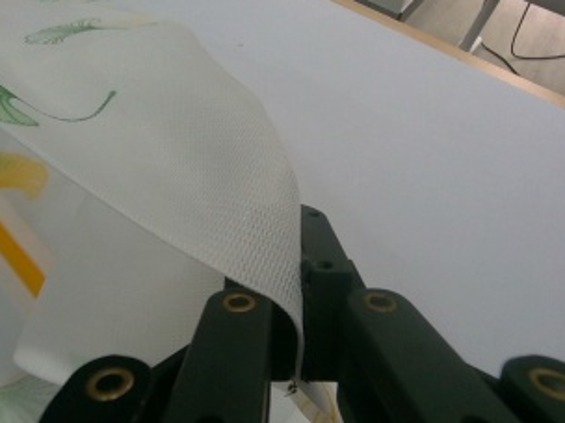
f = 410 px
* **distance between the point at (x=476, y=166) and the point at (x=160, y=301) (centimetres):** 24.0
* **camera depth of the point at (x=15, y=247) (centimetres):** 19.8
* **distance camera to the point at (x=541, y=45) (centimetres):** 177.2
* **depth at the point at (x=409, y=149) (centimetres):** 29.9
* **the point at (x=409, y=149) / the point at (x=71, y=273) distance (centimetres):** 23.6
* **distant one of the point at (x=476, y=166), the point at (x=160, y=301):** point at (x=476, y=166)
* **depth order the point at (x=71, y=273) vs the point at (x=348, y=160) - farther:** point at (x=348, y=160)
